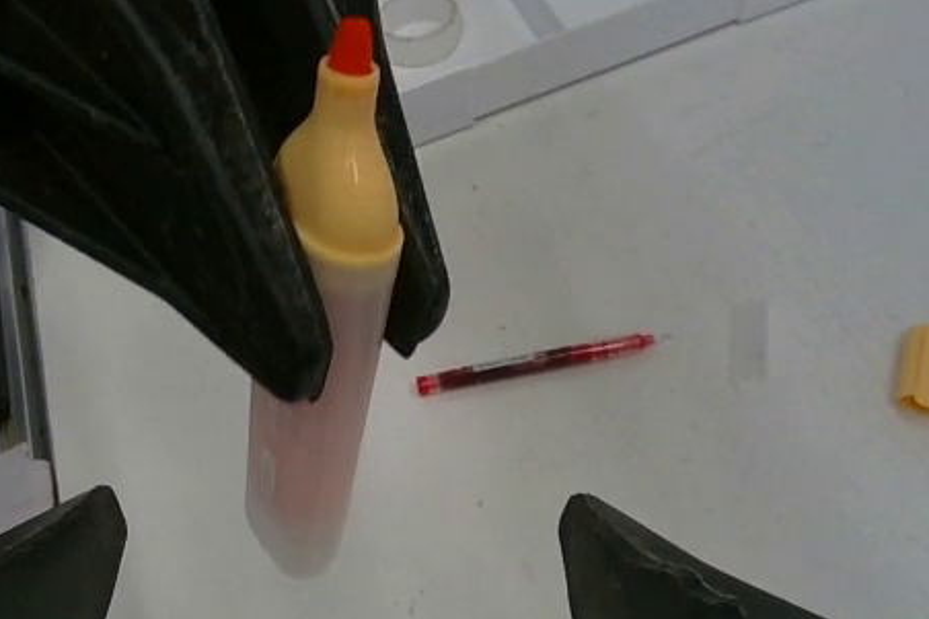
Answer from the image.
The separation between the fingertips and the marker at (329, 225) measures 6.2 centimeters.
